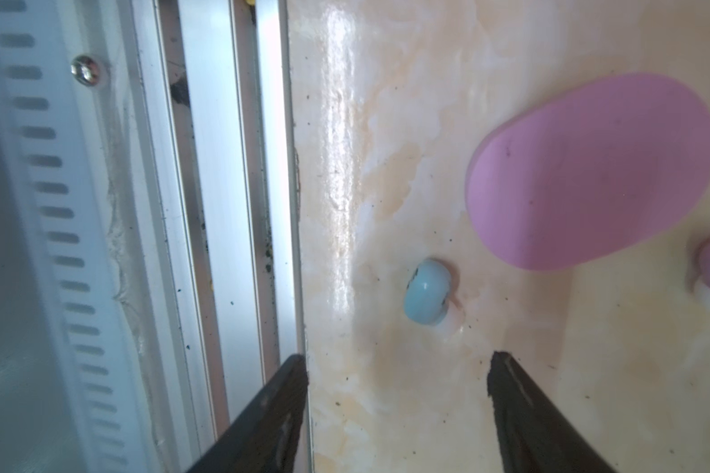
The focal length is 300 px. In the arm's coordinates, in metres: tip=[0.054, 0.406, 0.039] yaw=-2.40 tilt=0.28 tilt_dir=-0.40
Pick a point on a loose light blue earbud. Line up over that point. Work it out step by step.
Loose light blue earbud: pixel (428, 292)
Going straight down, the gripper lands at: (405, 320)
Gap right in the picture ≈ 0.008 m
Gap up in the picture ≈ 0.019 m
Picture right, in the arm's axes = (cos(yaw), sin(yaw)) = (cos(-2.40), sin(-2.40)) = (-0.737, -0.675)
Picture up, in the arm's axes = (-sin(yaw), cos(yaw)) = (0.675, -0.737)
Move = gap right × picture right + gap up × picture up = 0.008 × (-0.737, -0.675) + 0.019 × (0.675, -0.737) = (0.007, -0.019) m
Target = tip + move = (0.054, 0.406) + (0.007, -0.019) = (0.061, 0.387) m
Distance to move = √(0.007² + (-0.019)²) = 0.02025 m
Lined up before moving (within 0.02 m)? 0.02025 ≥ 0.02, so no
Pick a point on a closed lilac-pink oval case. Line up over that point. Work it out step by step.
Closed lilac-pink oval case: pixel (592, 175)
Going straight down, the gripper lands at: (405, 320)
Gap right in the picture ≈ 0.049 m
Gap up in the picture ≈ 0.059 m
Picture right, in the arm's axes = (cos(yaw), sin(yaw)) = (cos(-2.40), sin(-2.40)) = (-0.737, -0.675)
Picture up, in the arm's axes = (-sin(yaw), cos(yaw)) = (0.675, -0.737)
Move = gap right × picture right + gap up × picture up = 0.049 × (-0.737, -0.675) + 0.059 × (0.675, -0.737) = (0.004, -0.077) m
Target = tip + move = (0.054, 0.406) + (0.004, -0.077) = (0.058, 0.329) m
Distance to move = √(0.004² + (-0.077)²) = 0.077 m
Lined up before moving (within 0.02 m)? 0.077 ≥ 0.02, so no
